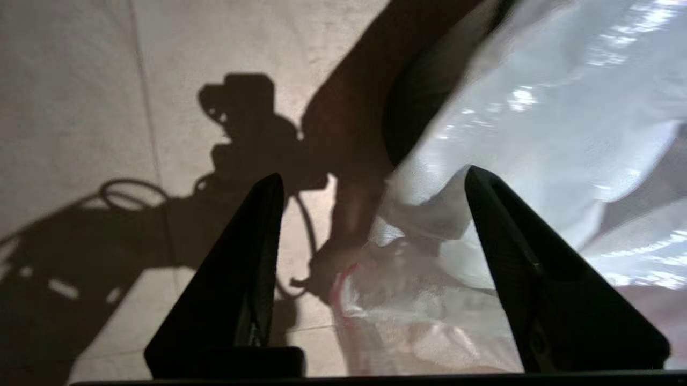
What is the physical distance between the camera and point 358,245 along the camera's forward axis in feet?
1.557

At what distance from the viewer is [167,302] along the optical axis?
442mm

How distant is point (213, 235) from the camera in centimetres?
43.3

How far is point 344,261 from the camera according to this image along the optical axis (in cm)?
47.7
